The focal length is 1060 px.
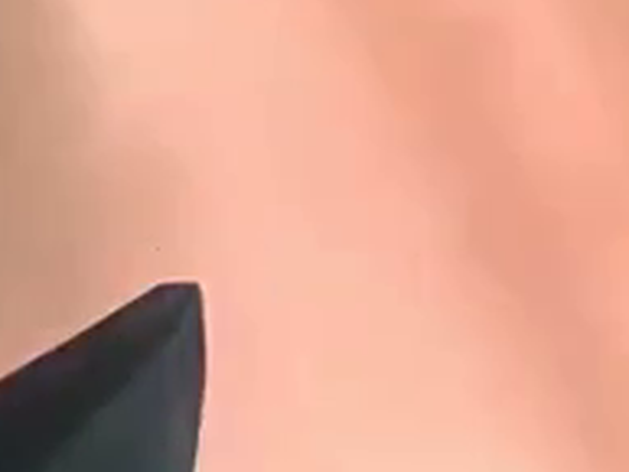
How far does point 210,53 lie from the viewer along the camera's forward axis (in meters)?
0.404

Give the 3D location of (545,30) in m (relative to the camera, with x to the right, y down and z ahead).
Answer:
(0.094, -0.083, 0.416)

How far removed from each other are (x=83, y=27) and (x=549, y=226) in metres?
0.193

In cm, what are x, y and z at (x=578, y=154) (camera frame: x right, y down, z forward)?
(10.0, -3.1, 39.3)

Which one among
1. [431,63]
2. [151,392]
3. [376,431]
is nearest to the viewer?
[151,392]

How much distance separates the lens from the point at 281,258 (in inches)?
14.57

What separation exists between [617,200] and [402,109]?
0.087 meters

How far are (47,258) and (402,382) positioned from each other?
0.128m

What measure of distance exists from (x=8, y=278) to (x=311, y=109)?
0.407 feet

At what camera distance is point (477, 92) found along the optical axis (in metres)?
0.402

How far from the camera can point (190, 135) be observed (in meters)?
0.389

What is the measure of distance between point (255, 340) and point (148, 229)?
5.6 centimetres

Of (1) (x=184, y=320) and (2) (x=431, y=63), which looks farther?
(2) (x=431, y=63)

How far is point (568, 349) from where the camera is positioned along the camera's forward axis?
1.185 feet

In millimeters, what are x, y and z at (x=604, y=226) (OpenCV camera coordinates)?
(106, -4, 380)

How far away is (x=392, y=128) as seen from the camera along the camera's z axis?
0.393m

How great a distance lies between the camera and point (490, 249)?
1.230 feet

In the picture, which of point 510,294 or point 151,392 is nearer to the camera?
point 151,392

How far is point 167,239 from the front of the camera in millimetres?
371

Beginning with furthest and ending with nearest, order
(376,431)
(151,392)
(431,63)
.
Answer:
1. (431,63)
2. (376,431)
3. (151,392)

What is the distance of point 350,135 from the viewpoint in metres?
0.392
